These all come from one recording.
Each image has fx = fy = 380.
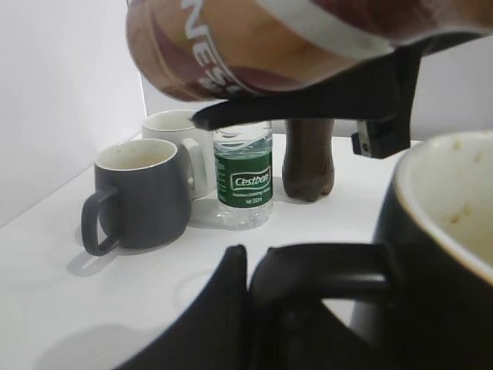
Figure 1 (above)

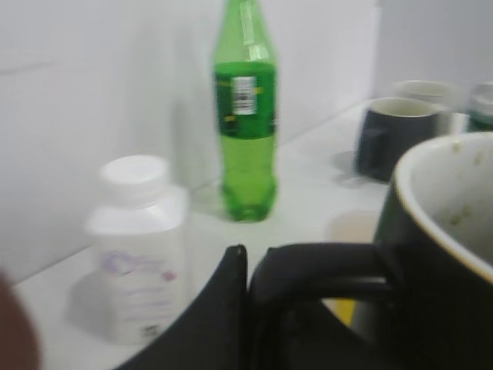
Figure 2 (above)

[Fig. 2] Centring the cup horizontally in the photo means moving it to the left.
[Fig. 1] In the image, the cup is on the left.
